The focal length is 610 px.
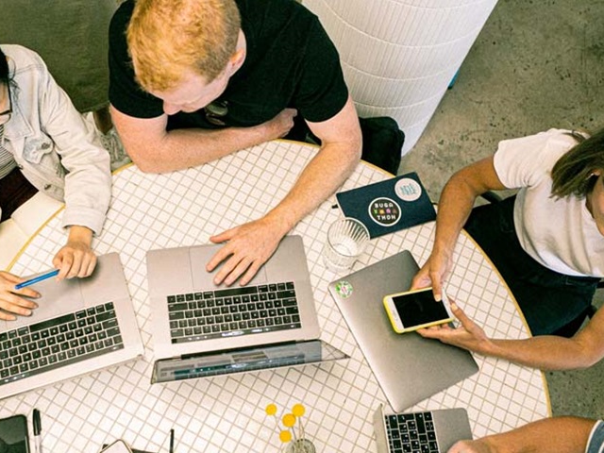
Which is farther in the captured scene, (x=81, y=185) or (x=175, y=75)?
(x=81, y=185)

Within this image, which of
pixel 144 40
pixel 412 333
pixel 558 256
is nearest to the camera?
pixel 144 40

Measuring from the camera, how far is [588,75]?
9.44 ft

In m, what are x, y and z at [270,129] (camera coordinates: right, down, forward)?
(-0.08, -0.25, 1.59)

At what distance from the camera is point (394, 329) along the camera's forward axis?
139 centimetres

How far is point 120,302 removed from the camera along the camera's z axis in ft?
4.36

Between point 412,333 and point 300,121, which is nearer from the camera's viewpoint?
point 412,333

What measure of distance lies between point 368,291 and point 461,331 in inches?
8.6

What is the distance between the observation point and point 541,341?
1435mm

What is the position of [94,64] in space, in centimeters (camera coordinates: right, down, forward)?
(-59, -46, 169)

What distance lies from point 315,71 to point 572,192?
649 mm

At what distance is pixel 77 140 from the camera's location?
5.01ft

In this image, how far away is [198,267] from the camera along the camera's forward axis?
54.5 inches

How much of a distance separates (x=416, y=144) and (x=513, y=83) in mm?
581

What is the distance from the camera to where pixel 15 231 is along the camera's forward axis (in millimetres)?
1589

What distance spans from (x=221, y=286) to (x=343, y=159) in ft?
1.49

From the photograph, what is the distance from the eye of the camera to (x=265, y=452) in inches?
50.1

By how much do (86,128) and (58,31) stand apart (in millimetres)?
256

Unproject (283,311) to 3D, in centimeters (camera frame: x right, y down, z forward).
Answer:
(-4, 19, 137)

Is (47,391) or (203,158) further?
(203,158)

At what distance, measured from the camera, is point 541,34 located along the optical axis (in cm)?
293

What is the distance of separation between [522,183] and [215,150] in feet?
2.51

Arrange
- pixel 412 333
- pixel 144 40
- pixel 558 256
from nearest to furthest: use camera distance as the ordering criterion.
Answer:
pixel 144 40
pixel 412 333
pixel 558 256
